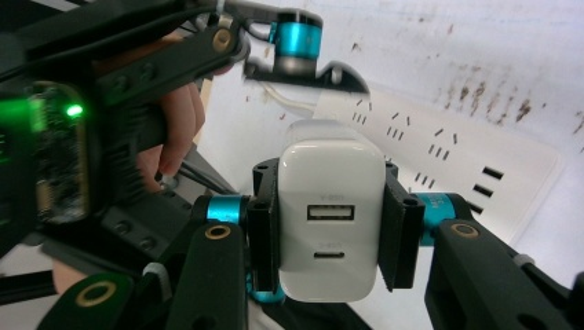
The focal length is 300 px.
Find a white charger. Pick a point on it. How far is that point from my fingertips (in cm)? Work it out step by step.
Where the fingertips would meet: at (315, 182), depth ≈ 11.2 cm
White charger: at (331, 167), depth ≈ 8.3 cm
Forward = object depth - fingertip depth = 8.3 - 11.2 = -2.9 cm
Right of the fingertips ≈ 0.2 cm
Down from the fingertips ≈ -0.6 cm
Straight-line distance = √(forward² + right² + down²) = √((-2.9)² + 0.2² + (-0.6)²) = 3.0 cm
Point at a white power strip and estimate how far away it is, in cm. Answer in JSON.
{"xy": [456, 156], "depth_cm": 22.6}
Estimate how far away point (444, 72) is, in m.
0.265
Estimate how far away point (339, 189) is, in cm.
8.5
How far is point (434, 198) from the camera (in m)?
0.088
